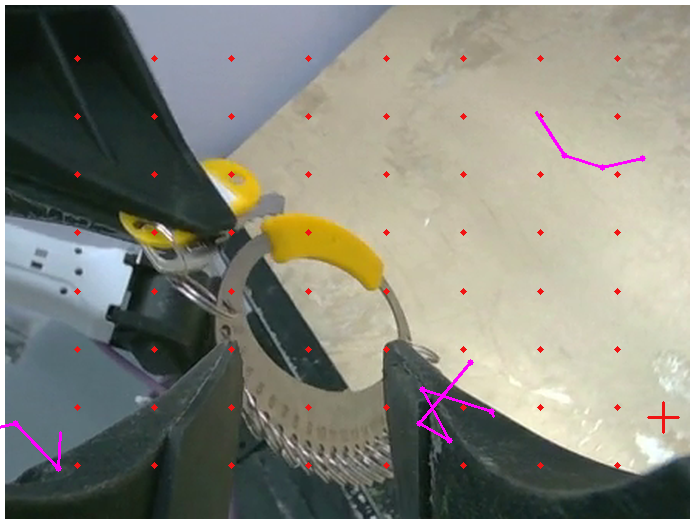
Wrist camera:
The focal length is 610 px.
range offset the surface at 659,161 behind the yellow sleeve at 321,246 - 258 mm
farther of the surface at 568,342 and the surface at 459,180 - The surface at 459,180
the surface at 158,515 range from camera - 78 mm
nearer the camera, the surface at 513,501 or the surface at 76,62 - The surface at 513,501
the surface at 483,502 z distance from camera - 61 mm
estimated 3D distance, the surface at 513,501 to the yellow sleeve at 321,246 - 171 mm
